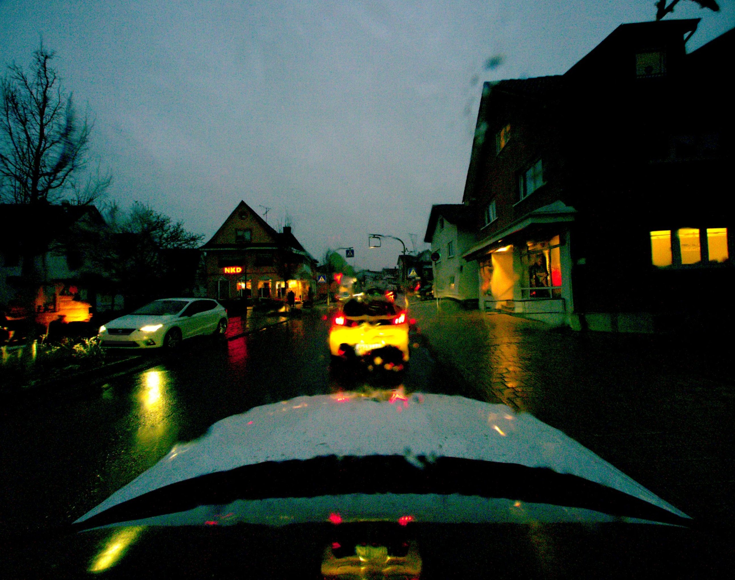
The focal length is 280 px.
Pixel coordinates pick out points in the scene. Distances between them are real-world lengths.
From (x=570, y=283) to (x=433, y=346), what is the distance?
4880mm

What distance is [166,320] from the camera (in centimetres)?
777

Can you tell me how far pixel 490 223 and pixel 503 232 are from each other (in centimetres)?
467

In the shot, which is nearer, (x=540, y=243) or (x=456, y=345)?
(x=456, y=345)

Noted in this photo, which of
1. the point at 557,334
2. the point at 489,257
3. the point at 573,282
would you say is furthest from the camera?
the point at 489,257

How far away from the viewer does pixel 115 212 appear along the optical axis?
19.5 feet

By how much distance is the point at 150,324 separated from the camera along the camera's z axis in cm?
742

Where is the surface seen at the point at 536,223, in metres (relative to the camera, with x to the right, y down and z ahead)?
(5.11, -2.00, 8.56)

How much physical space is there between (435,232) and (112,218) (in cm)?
2547

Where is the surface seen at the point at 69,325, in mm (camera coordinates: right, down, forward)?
(-10339, 1243, 9373)

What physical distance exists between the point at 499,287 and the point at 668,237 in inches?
246

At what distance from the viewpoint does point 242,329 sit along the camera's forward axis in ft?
38.7

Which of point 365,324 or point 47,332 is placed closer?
point 365,324

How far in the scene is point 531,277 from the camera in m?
11.4

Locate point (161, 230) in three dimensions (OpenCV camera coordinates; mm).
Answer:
(-12759, -3426, 16634)

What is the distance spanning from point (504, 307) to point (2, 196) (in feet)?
51.6

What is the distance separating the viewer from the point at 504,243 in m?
11.2

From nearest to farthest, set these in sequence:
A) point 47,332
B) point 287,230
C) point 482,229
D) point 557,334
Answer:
point 557,334, point 47,332, point 482,229, point 287,230

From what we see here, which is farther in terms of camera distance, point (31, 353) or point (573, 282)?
point (573, 282)

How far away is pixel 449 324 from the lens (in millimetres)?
10933

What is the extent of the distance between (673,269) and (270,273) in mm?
34343

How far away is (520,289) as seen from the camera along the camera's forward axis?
37.5 feet

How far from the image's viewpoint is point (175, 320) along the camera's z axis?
8021mm
